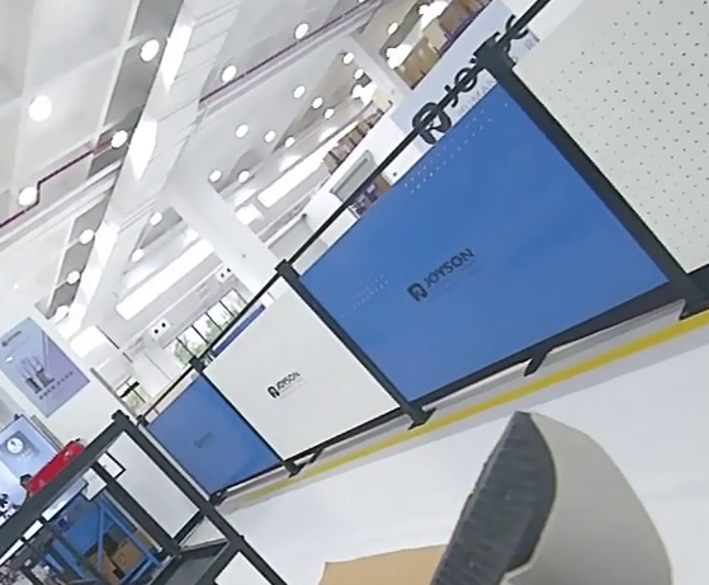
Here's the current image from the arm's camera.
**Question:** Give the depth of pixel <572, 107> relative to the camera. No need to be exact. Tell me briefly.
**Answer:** 2.4 m.

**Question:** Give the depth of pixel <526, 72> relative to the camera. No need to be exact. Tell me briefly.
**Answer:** 2.4 m.

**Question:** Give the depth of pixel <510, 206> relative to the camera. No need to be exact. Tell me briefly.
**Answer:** 2.7 m.

